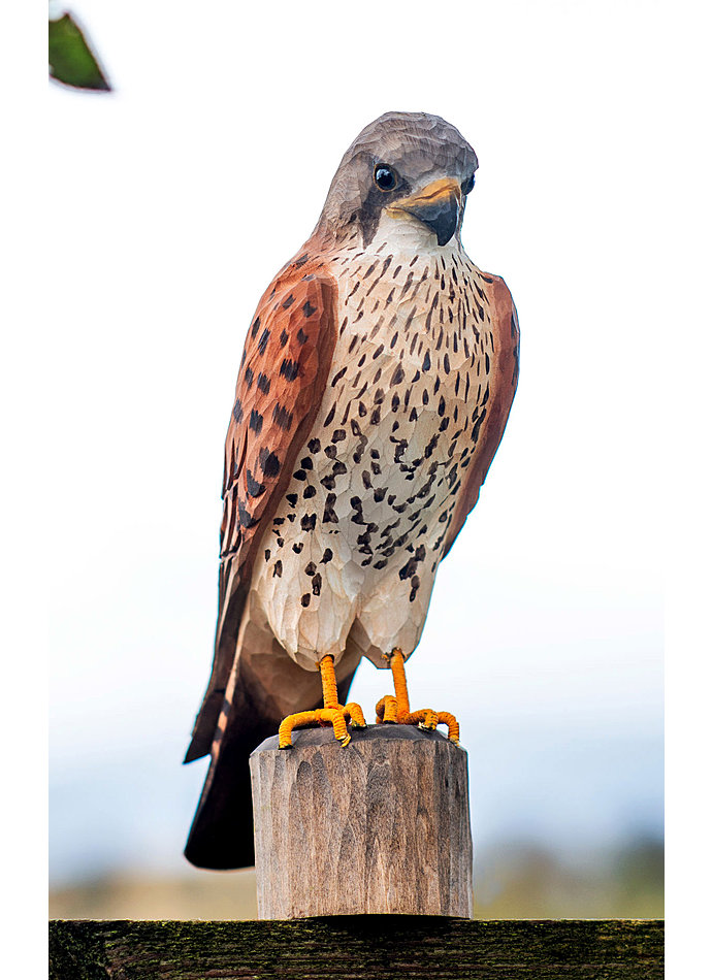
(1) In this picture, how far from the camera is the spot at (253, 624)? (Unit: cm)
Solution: 66.3 cm.
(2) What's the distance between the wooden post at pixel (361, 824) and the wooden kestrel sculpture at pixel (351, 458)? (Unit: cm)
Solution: 14.7 cm.
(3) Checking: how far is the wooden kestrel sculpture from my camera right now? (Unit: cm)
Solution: 62.7 cm.
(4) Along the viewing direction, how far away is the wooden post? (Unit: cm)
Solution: 56.8 cm.
